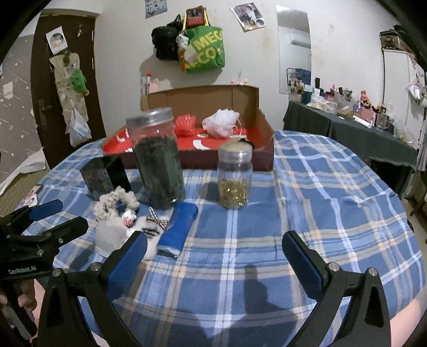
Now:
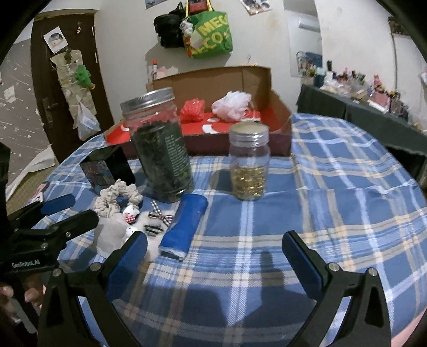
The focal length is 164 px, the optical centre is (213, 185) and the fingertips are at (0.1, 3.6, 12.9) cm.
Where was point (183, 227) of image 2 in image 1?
[178, 230]
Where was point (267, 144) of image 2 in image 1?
[250, 160]
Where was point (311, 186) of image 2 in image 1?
[289, 197]
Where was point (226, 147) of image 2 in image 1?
[215, 162]
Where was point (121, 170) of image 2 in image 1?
[120, 178]
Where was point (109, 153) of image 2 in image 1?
[109, 162]
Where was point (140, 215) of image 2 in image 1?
[138, 219]
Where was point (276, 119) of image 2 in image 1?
[261, 137]
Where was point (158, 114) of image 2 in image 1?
[159, 132]
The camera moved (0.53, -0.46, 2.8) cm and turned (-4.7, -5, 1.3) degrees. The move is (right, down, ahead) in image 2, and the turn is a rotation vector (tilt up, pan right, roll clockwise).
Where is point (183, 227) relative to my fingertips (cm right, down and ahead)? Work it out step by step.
Same point in image 1: (178, 230)
Lens distortion: too large to triangulate
Depth ≈ 14.3 cm
Right of the camera ≈ -2.7 cm
Down from the camera ≈ 3.8 cm
Offset = (right, down, depth) - fingertips = (-2.7, 3.8, 14.3) - (0.1, 3.6, 12.9) = (-2.8, 0.2, 1.4) cm
Would the fingertips close on that exact spot? maybe
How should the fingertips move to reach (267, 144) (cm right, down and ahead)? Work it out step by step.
Same point in image 1: (250, 160)
Lens distortion: small
Without the rotation = (250, 160) rotated by (4.7, 5, -1.3) degrees = (265, 144)
Shift in x = 265 - 267 = -2 px, too small to triangulate
Depth ≈ 15.4 cm
Right of the camera ≈ 5.3 cm
Down from the camera ≈ -4.1 cm
Offset = (right, down, depth) - fingertips = (5.3, -4.1, 15.4) - (0.1, 3.6, 12.9) = (5.2, -7.7, 2.5) cm
Would the fingertips close on that exact spot? no
